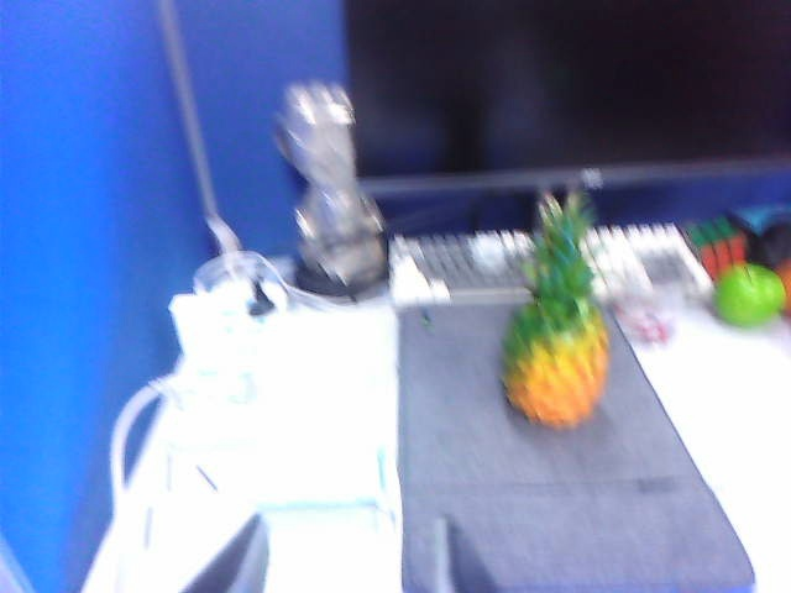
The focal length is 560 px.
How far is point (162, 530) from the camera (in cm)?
49.9
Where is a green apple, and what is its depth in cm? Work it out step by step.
Position in the image: (748, 293)
Edge pixels: (750, 264), (750, 326)
Apparent span = 326 - 264 = 62 px
Physical span ≈ 8.0 cm
Depth = focal length · physical span / apparent span = 560 · 8.0 / 62 = 72.3 cm
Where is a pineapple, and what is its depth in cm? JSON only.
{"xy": [556, 340], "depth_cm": 51.9}
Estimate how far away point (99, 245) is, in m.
0.514
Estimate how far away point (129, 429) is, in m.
0.554
